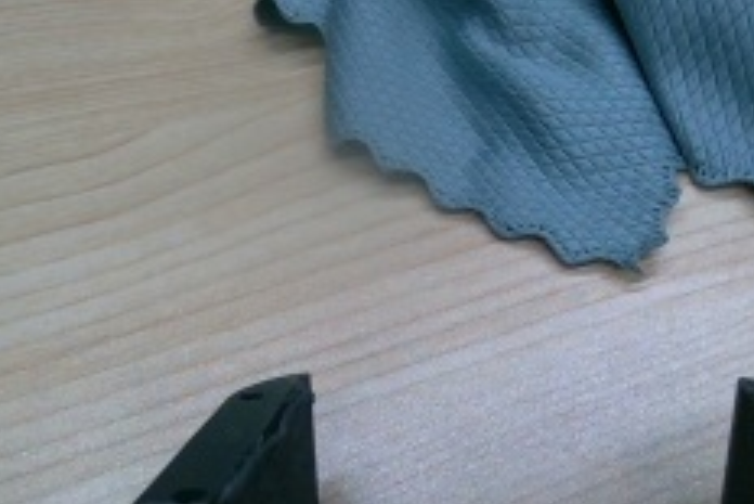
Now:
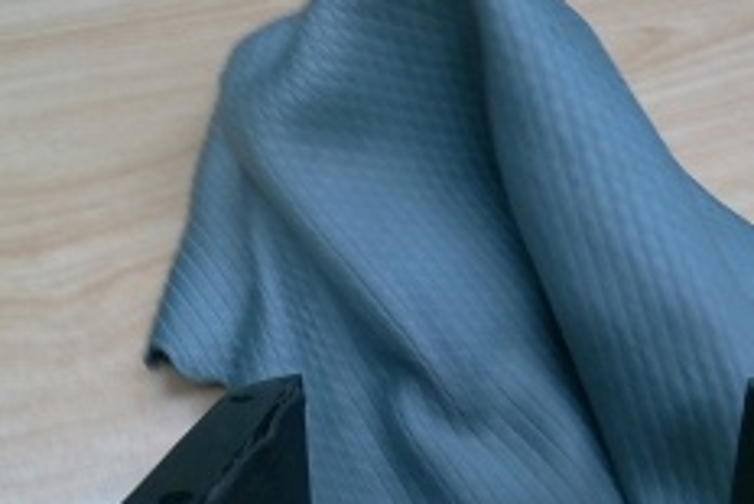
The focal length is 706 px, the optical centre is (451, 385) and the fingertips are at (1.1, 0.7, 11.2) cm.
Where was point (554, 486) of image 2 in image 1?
[594, 83]
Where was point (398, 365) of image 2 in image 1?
[466, 3]
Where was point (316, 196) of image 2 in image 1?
out of view
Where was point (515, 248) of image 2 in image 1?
out of view
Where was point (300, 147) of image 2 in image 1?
out of view
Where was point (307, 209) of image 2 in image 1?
out of view
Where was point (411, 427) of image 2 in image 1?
[475, 46]
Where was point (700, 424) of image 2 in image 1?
[720, 22]
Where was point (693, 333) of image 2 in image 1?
out of view
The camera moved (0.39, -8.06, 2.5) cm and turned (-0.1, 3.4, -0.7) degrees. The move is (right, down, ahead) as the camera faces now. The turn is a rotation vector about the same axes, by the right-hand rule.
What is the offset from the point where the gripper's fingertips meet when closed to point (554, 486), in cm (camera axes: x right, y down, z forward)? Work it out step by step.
Match in image 1: (594, 83)
Lens distortion: small
Without the rotation = (594, 83) rotated by (0.1, -3.4, 0.7) degrees = (555, 86)
Disparity in y = 86 − 486 = -400 px
Pixels from centre = 86 − 385 = -299 px
Depth = (focal length × move down − pixels from centre × move ahead) ÷ disparity = (706 × (-8.06) − (-299) × 2.5) ÷ (-400) = (-5690.36 − (-747.5)) ÷ (-400) = -4942.86 ÷ (-400) = 12.4 cm
Right of the camera = (x − centre x) × depth ÷ focal length = (554 − 451) × 12.4 ÷ 706 = 1.8 cm
Down from the camera = (y − centre y) × depth ÷ focal length = (486 − 385) × 12.4 ÷ 706 = 1.8 cm
From the fingertips = (right, down, depth) − fingertips = (1.8, 1.8, 12.4) − (1.1, 0.7, 11.2) = (0.7, 1.1, 1.2) cm
Between the fingers? maybe
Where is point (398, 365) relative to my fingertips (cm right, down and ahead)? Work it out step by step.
Match in image 1: (466, 3)
Lens distortion: small
Without the rotation = (466, 3) rotated by (0.1, -3.4, 0.7) degrees = (429, 1)
Disparity in y = 1 − 365 = -364 px
Pixels from centre = 1 − 385 = -384 px
Depth = (focal length × move down − pixels from centre × move ahead) ÷ disparity = (706 × (-8.06) − (-384) × 2.5) ÷ (-364) = (-5690.36 − (-960)) ÷ (-364) = -4730.36 ÷ (-364) = 13.0 cm
Right of the camera = (x − centre x) × depth ÷ focal length = (398 − 451) × 13.0 ÷ 706 = -1.0 cm
Down from the camera = (y − centre y) × depth ÷ focal length = (365 − 385) × 13.0 ÷ 706 = -0.4 cm
From the fingertips = (right, down, depth) − fingertips = (-1.0, -0.4, 13.0) − (1.1, 0.7, 11.2) = (-2.1, -1.1, 1.8) cm
Between the fingers? no
